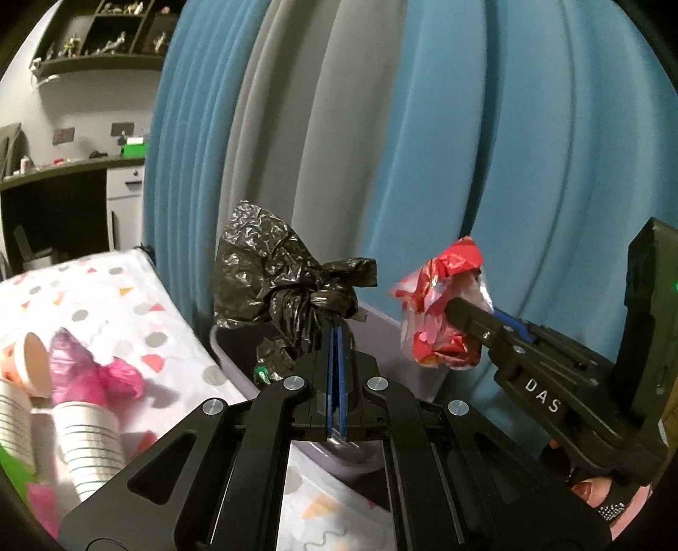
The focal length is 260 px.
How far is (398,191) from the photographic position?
0.324m

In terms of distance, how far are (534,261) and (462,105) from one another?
0.205 m

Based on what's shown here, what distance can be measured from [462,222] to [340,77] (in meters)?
0.262

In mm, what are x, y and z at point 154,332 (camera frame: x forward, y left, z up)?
(271, 238, -81)

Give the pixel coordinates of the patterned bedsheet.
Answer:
[106, 296]

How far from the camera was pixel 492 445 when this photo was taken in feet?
0.164

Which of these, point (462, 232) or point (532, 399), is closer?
point (532, 399)

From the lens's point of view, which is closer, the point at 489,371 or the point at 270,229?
the point at 270,229

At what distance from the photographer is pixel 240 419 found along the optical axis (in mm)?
68

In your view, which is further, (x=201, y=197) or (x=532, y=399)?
(x=201, y=197)

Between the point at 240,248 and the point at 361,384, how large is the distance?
13.3 centimetres

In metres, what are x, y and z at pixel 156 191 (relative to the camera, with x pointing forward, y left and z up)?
(0.793, 0.695, 0.305)

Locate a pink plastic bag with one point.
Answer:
[93, 373]

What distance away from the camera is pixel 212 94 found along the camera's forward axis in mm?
423

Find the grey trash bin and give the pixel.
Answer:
(237, 360)

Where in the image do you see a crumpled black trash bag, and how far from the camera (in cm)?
(271, 271), 17.0 cm

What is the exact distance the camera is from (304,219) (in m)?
0.390

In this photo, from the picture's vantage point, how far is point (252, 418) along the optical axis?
0.063 m

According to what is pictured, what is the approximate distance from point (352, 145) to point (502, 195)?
213 millimetres

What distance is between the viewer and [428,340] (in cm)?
16.2

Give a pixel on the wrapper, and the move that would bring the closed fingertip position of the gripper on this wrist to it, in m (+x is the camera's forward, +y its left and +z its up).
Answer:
(440, 313), offset (0.024, -0.067, 0.007)

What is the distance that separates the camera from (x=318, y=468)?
17.7 centimetres
